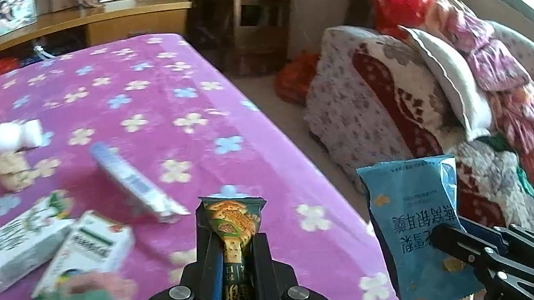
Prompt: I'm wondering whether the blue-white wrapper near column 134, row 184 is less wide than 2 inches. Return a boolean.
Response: True

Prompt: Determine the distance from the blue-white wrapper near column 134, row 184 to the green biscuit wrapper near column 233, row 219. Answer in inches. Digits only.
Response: 6

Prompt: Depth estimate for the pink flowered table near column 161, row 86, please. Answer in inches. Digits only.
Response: 18

